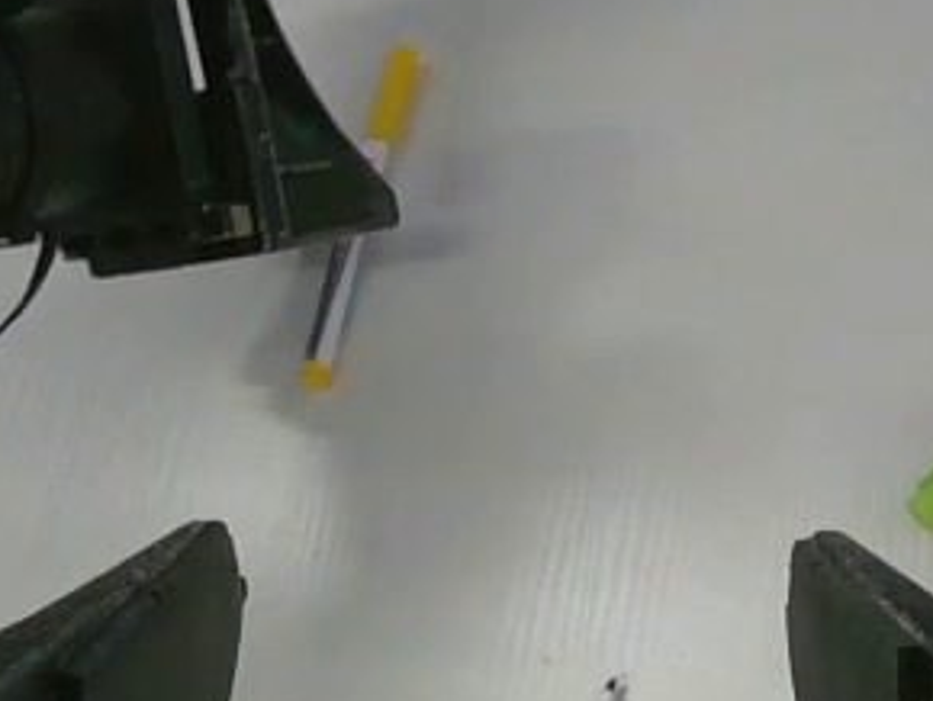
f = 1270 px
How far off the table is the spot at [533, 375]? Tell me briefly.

Its height is 0.0 cm.

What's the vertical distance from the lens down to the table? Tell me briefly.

The camera is at 36.1 cm.

